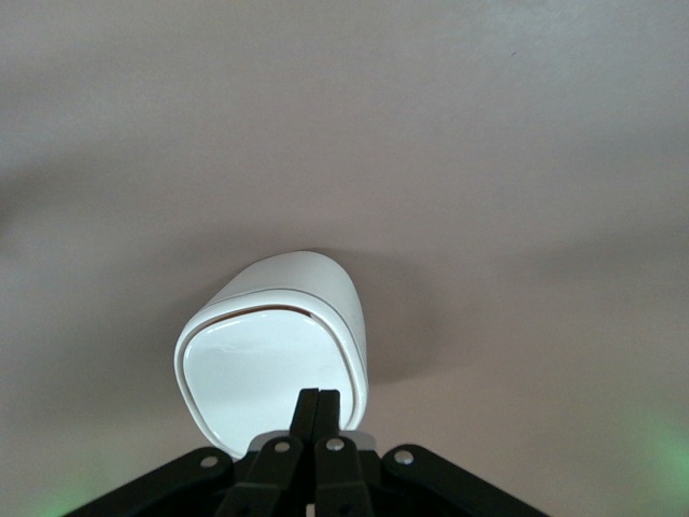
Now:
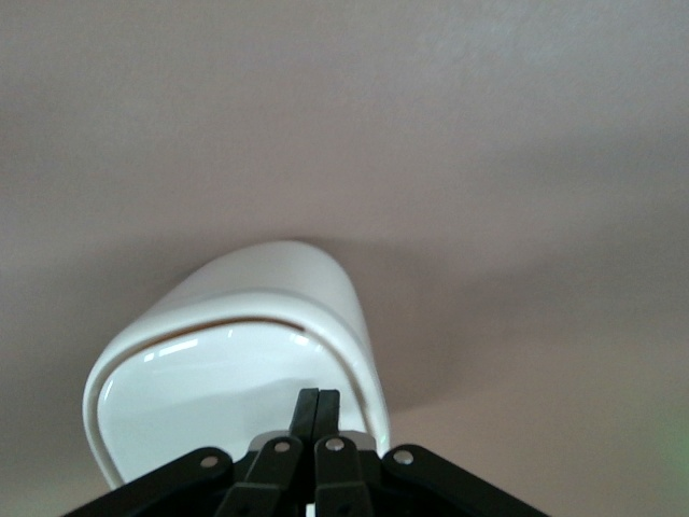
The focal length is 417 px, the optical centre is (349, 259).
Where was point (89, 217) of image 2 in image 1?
[168, 232]
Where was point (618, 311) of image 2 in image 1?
[567, 308]
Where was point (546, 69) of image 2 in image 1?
[502, 124]
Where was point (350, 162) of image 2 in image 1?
[355, 193]
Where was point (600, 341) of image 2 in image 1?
[553, 332]
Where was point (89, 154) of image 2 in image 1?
[169, 188]
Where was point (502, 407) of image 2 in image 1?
[475, 381]
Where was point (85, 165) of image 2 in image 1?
[166, 195]
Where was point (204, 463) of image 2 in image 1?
on the gripper
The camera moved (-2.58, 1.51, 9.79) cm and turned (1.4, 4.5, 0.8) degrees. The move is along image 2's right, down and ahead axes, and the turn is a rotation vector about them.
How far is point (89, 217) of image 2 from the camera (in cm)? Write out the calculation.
Same point in image 1: (168, 232)
Lens distortion: small
With the camera's turn undone = (168, 232) rotated by (-1.4, -4.5, -0.8) degrees = (128, 244)
Parallax in x = 128 − 89 = 39 px
Pixels from centre = 128 − 349 = -221 px
Depth = (focal length × move right − pixels from centre × move ahead) ÷ parallax = (417 × (-2.58) − (-221) × 9.79) ÷ 39 = (-1075.86 − (-2163.59)) ÷ 39 = 1087.73 ÷ 39 = 27.9 cm
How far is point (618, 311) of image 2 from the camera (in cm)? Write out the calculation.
Same point in image 1: (567, 308)
Lens distortion: small
With the camera's turn undone = (567, 308) rotated by (-1.4, -4.5, -0.8) degrees = (528, 314)
Parallax in x = 528 − 618 = -90 px
Pixels from centre = 528 − 349 = 179 px
Depth = (focal length × move right − pixels from centre × move ahead) ÷ parallax = (417 × (-2.58) − 179 × 9.79) ÷ (-90) = (-1075.86 − 1752.41) ÷ (-90) = -2828.27 ÷ (-90) = 31.4 cm
